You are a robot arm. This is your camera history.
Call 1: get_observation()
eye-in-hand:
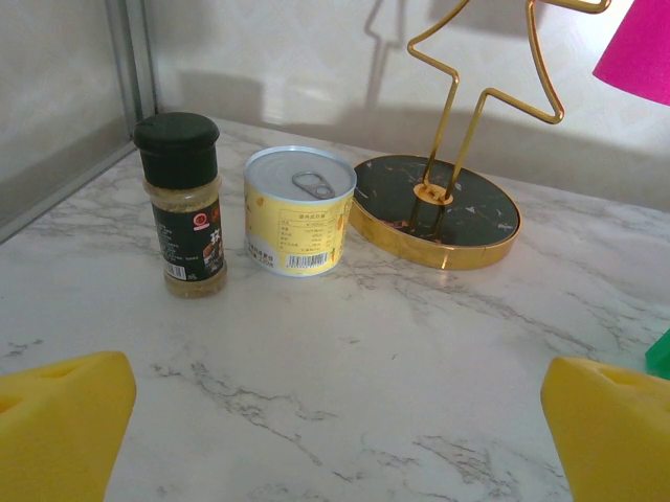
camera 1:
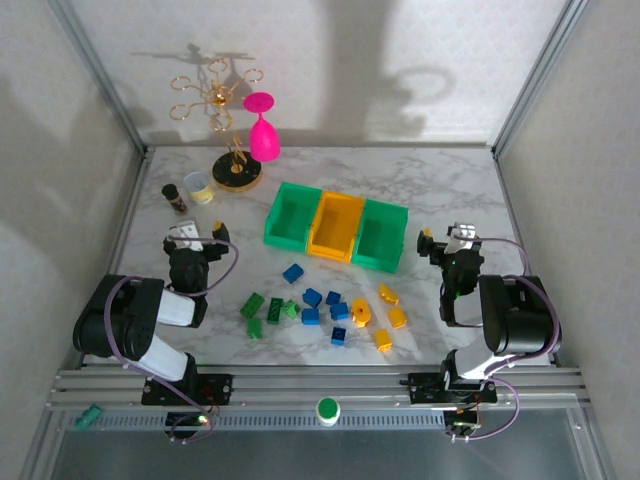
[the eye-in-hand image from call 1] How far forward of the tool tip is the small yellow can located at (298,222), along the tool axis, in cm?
about 16.1 centimetres
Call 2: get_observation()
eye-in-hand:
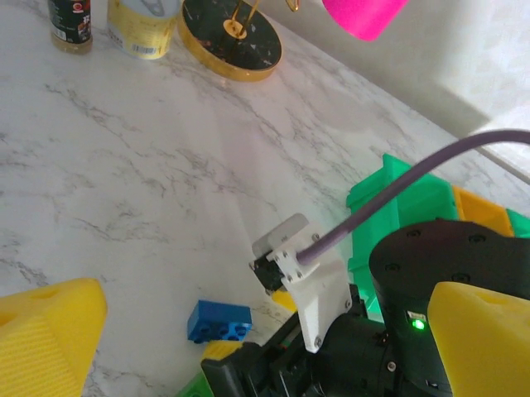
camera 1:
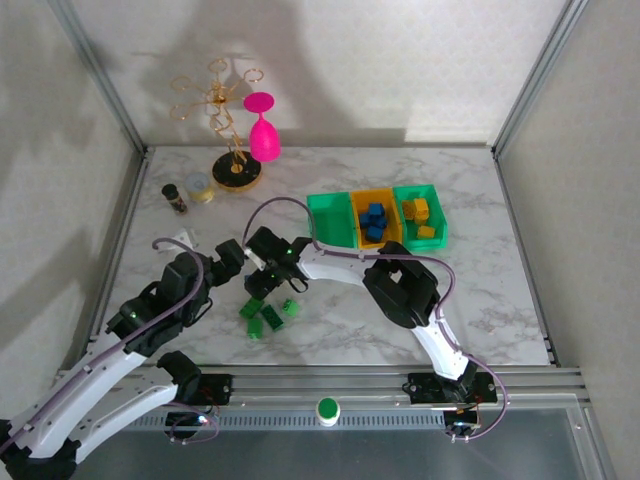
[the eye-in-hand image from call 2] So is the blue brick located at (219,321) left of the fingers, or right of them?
left
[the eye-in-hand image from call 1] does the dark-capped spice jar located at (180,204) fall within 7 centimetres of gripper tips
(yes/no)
no
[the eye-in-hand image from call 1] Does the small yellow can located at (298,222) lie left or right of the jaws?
left
